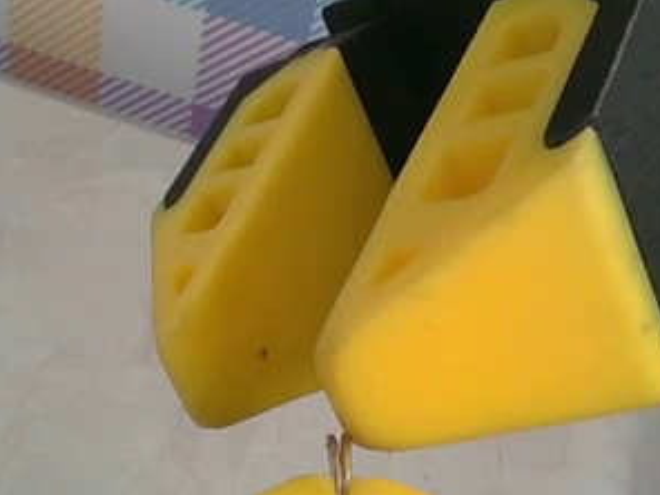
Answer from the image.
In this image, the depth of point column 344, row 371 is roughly 9.4 centimeters.
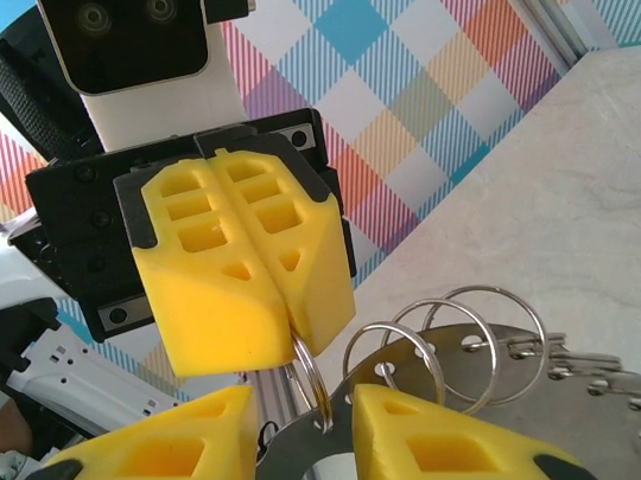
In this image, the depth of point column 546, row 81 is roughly 82.8 centimeters.
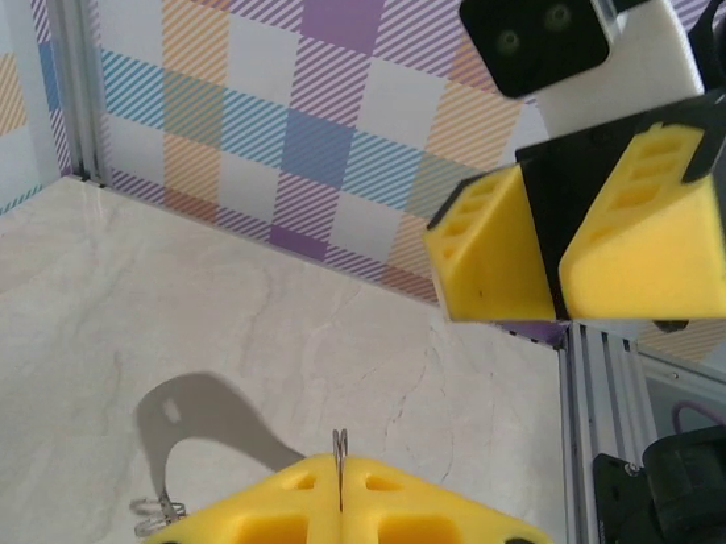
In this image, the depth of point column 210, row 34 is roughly 62.1 centimeters.
